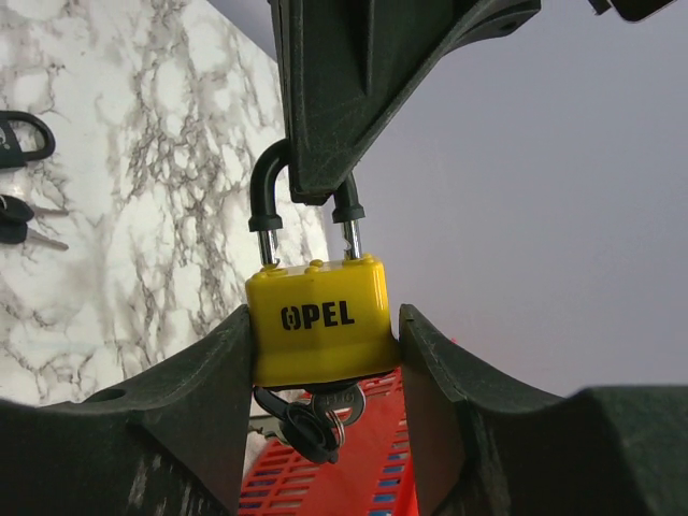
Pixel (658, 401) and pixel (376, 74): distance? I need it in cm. They're about 11.7 centimetres apart.
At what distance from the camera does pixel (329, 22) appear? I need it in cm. Roughly 12.3 centimetres.
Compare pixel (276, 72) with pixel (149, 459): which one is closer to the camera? Pixel (149, 459), by the look of it.
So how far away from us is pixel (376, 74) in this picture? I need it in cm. Estimated at 12.8 centimetres.
